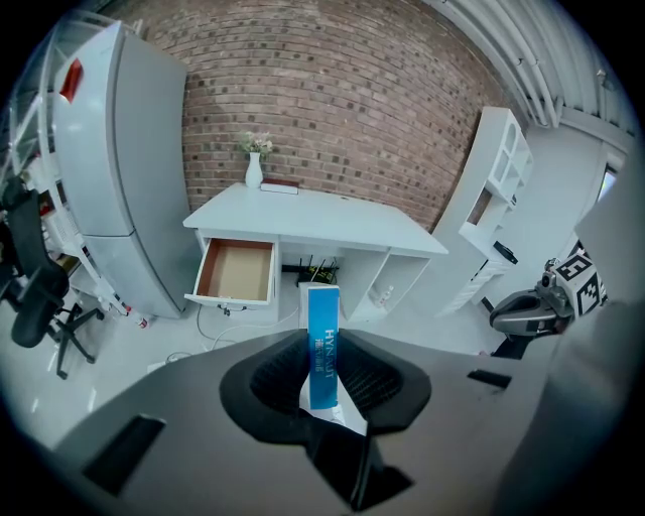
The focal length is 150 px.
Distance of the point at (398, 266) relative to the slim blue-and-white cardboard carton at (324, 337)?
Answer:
1149mm
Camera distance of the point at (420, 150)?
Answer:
996mm
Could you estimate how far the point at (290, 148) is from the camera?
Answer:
884mm
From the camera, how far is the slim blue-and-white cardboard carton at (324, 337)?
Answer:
99mm
